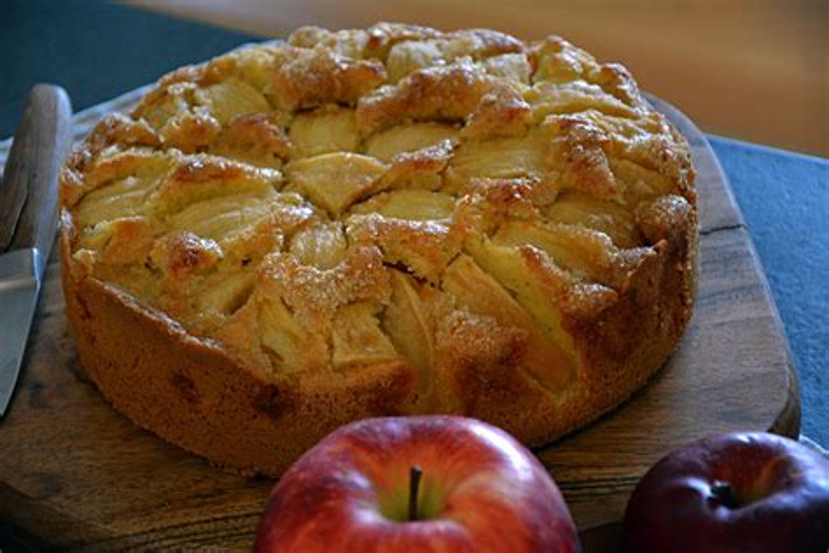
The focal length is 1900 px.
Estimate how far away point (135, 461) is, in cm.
70.4
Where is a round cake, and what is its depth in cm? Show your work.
Location: (376, 238)
Endpoints: (67, 270), (691, 212)
Span in the image = √((691 - 67)² + (270 - 212)²) = 627 px
Real span ≈ 23.5 cm
Depth = focal length × real span / span in the image = 1900 × 23.5 / 627 = 71.2 cm
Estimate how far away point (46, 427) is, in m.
0.722
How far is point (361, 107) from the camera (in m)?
0.765
